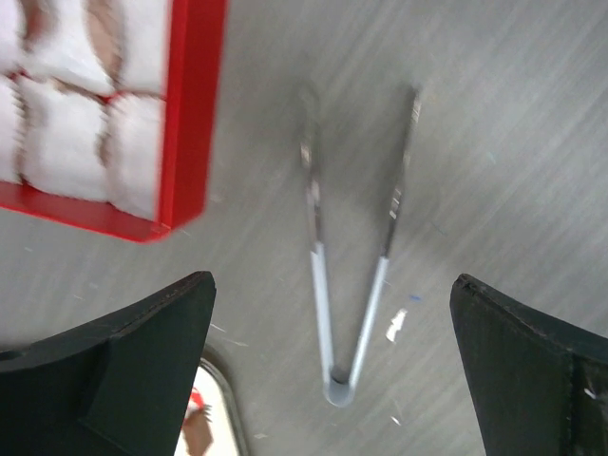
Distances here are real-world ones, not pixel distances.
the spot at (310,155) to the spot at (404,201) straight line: 2.9 inches.
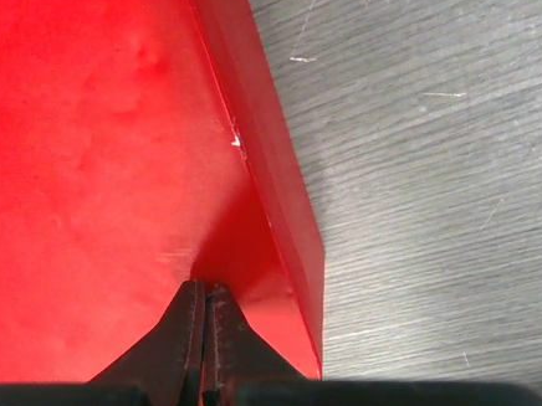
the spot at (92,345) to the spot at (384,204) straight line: 4.5 inches.
